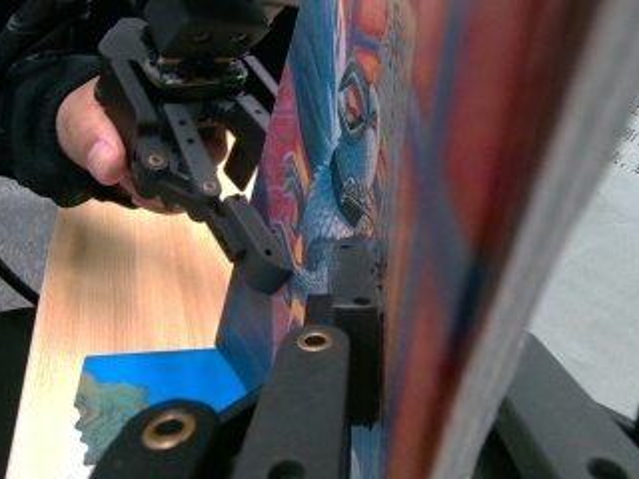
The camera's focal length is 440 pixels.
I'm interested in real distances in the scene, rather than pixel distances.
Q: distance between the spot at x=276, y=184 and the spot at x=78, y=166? 12.8 centimetres
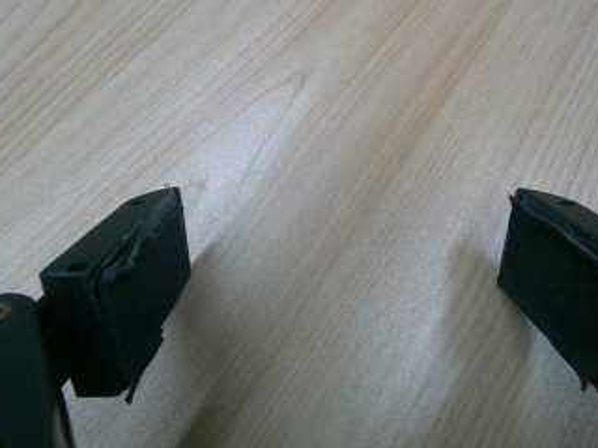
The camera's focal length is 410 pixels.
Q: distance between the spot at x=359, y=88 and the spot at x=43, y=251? 9.8 centimetres
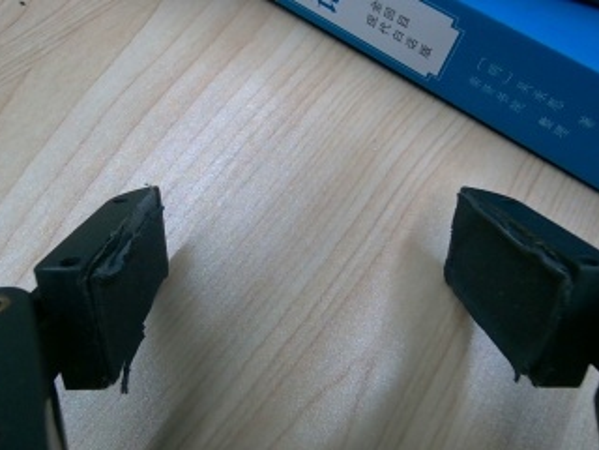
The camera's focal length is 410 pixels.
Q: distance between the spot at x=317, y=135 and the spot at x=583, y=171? 7.3 centimetres
